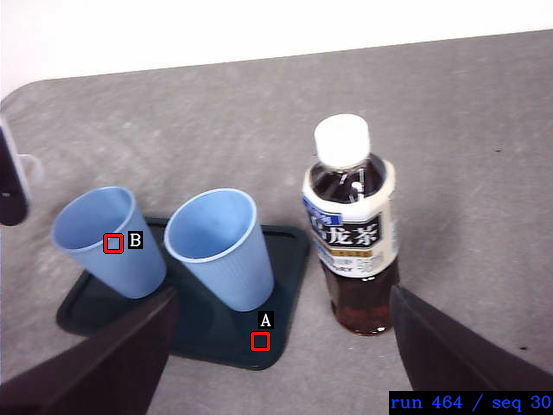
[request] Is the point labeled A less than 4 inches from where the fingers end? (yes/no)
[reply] no
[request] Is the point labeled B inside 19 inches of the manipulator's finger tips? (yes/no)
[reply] yes
